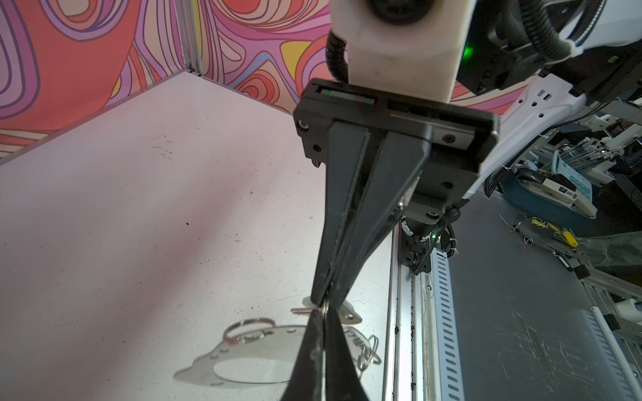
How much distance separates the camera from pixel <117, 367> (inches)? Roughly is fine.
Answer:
About 11in from the camera.
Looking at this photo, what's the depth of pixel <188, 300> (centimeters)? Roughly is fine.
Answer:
It's about 33cm away.
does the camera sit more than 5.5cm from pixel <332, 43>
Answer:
Yes.
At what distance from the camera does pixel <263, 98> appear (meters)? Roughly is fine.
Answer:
Around 0.77m.
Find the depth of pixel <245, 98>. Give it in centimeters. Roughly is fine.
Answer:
Maybe 69cm.
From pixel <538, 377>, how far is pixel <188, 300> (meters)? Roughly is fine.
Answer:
It's about 0.60m.
